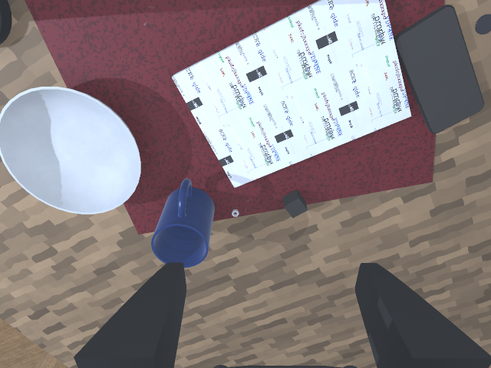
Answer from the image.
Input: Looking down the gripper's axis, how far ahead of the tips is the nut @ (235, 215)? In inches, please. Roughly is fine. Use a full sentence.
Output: The forward offset of the nut @ (235, 215) from the gripper's fingertips along the approach axis is 12 inches.
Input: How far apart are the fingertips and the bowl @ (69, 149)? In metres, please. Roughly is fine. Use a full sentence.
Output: Distance from the claw tips to the bowl @ (69, 149) is estimated at 0.41 metres.
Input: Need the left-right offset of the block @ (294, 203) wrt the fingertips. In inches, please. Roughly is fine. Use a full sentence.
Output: Taken left-right from the claw, the block @ (294, 203) is located 2 inches to the right.
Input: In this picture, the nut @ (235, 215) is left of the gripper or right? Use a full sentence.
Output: From the hand's current position, the nut @ (235, 215) is to the left.
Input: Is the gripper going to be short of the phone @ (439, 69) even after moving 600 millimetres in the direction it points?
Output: no
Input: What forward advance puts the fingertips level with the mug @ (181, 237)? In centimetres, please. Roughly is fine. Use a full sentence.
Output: Depth-wise, along the approach, the mug @ (181, 237) lies in front of the fingers by 29 centimetres.
